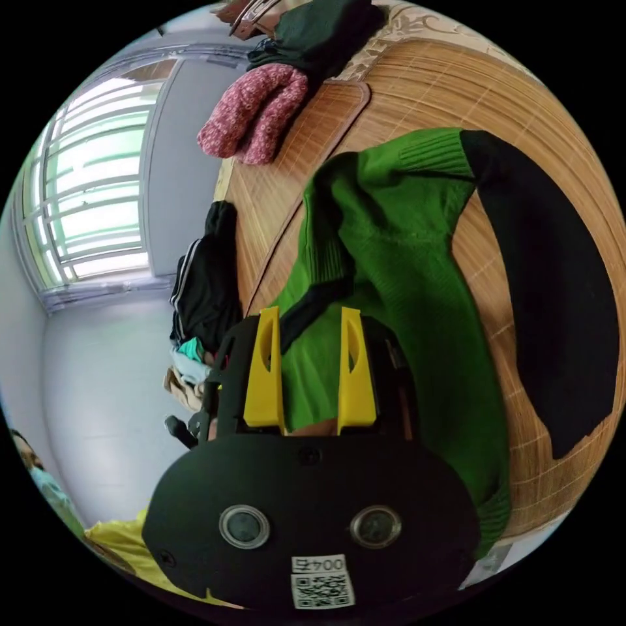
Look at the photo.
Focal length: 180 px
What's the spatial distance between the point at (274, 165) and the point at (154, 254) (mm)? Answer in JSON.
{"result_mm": 2561}
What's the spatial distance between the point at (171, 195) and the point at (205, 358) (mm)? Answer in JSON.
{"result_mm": 1883}
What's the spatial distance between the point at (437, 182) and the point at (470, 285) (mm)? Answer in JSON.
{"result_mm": 119}
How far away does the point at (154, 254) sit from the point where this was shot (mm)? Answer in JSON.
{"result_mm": 1859}
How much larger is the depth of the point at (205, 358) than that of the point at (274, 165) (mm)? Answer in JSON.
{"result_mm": 322}
